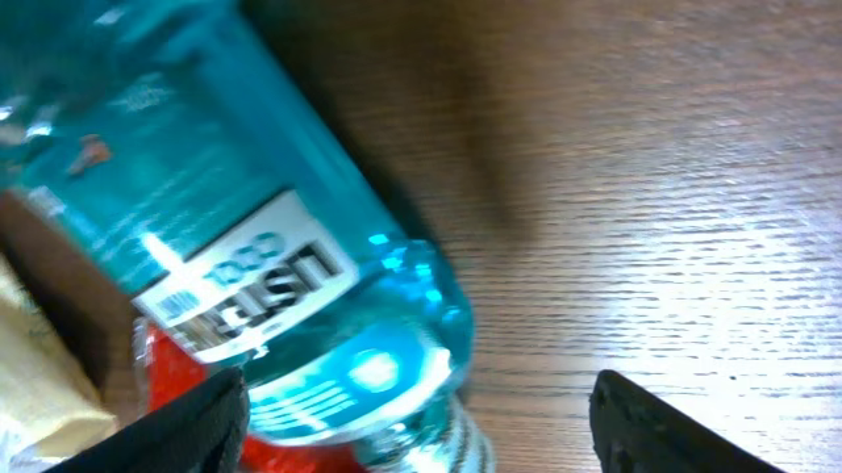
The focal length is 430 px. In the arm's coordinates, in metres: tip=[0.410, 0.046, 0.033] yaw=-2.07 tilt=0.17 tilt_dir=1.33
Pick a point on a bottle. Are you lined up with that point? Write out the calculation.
Bottle: pixel (174, 157)
Spot straight below the gripper: (421, 369)
Gap right in the image: about -0.052 m
Gap up in the image: about 0.049 m
Image right, in the arm's axes = (cos(yaw), sin(yaw)) = (cos(-2.07), sin(-2.07)) = (-0.479, -0.878)
Image up, in the arm's axes = (-sin(yaw), cos(yaw)) = (0.878, -0.479)
Move = gap right * image right + gap up * image up = -0.052 * (-0.479, -0.878) + 0.049 * (0.878, -0.479) = (0.068, 0.022) m
Goal = tip + move = (0.410, 0.046) + (0.068, 0.022) = (0.478, 0.068) m
Length of the move = sqrt(0.068^2 + 0.022^2) = 0.071 m
Lined up (within 0.02 m)? 0.071 >= 0.02, so no
